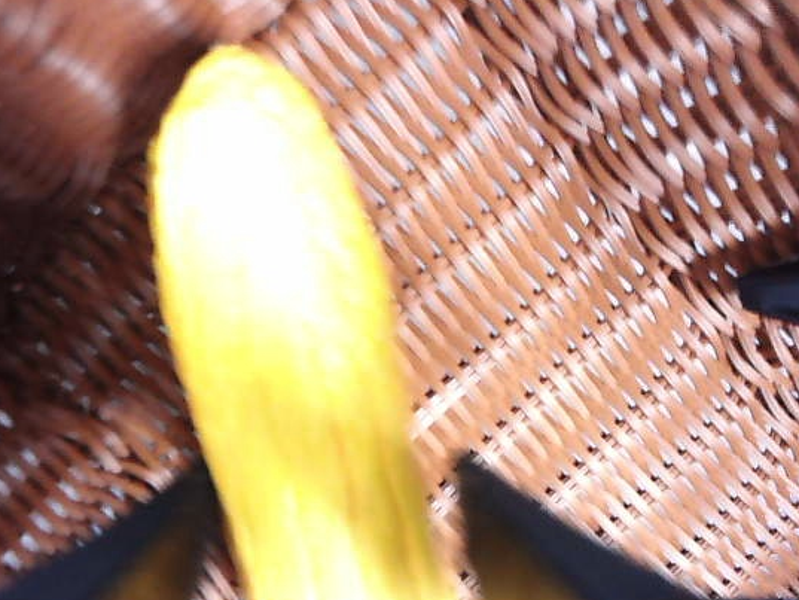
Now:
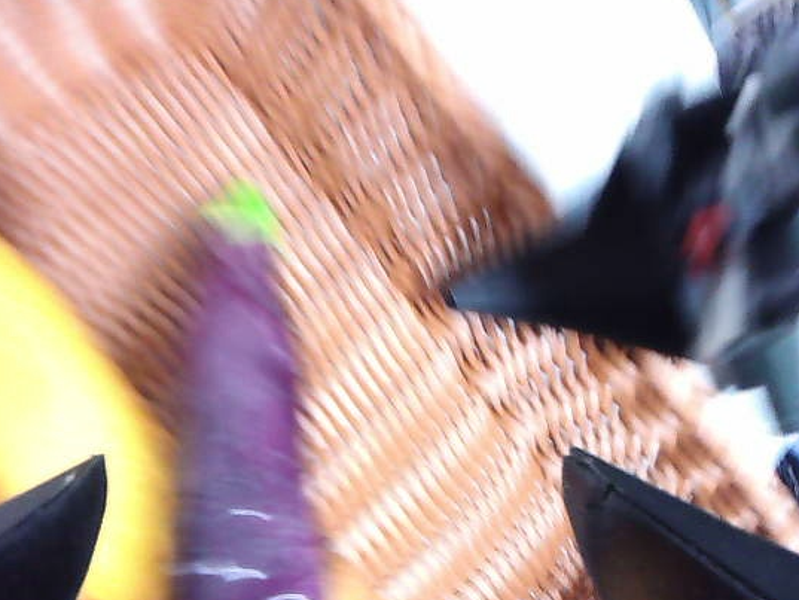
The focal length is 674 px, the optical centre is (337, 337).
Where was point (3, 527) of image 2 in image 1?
on the gripper
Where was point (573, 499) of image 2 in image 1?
on the gripper
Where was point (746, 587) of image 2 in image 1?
on the gripper
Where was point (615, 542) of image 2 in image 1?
on the gripper
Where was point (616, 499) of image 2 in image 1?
on the gripper
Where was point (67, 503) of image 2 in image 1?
on the gripper
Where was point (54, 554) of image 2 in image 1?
on the gripper
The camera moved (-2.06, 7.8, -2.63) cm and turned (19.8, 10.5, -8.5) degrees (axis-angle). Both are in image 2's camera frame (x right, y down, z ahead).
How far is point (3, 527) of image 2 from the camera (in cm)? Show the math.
Match in image 1: it moves with the camera, so can't triangulate
Estimated depth ~ 8.2 cm
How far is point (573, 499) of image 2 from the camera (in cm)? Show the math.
Match in image 1: it moves with the camera, so can't triangulate
Estimated depth ~ 10.6 cm
